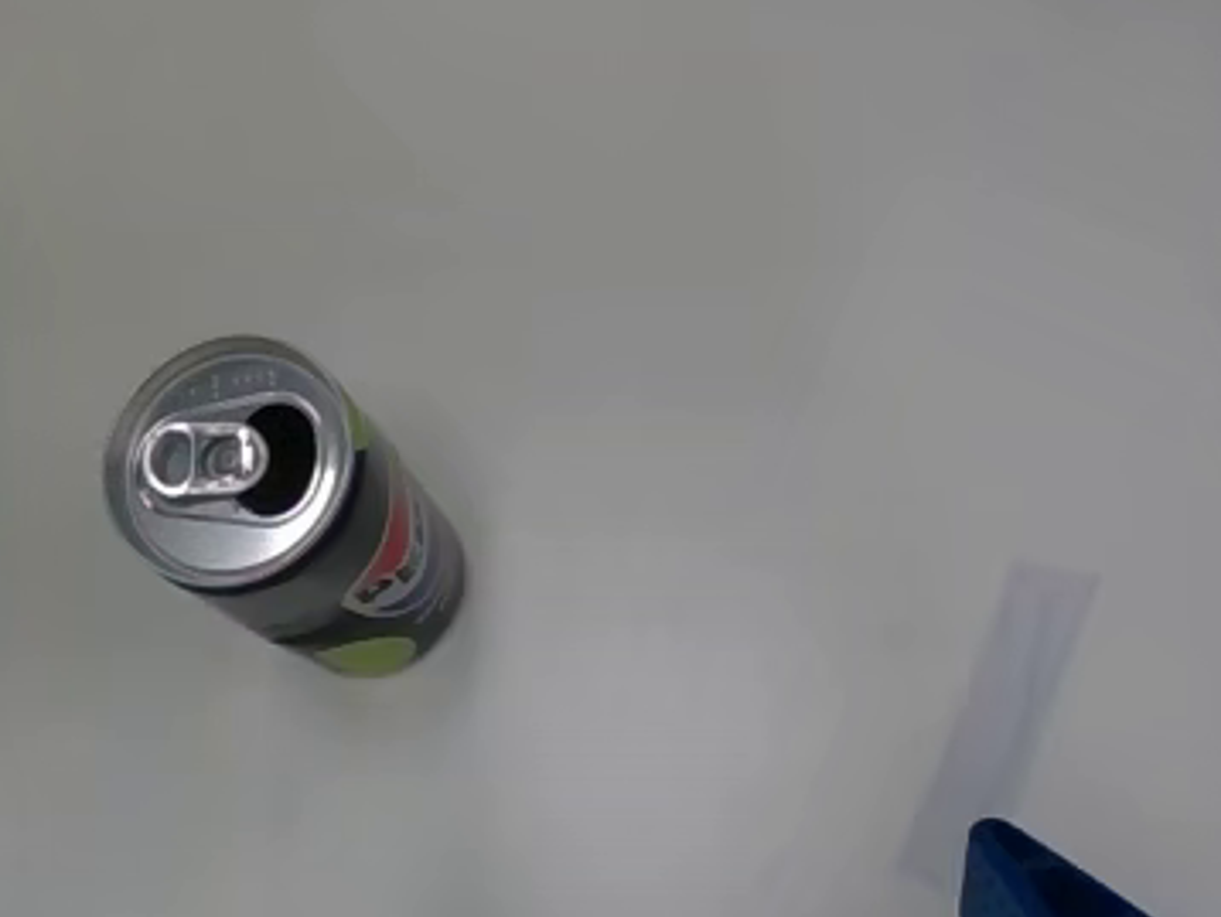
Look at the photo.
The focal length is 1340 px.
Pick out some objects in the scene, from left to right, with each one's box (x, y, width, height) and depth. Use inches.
soda can: [106, 337, 358, 338], 10.3 in
clear tape strip: [897, 562, 201, 335], 12.5 in

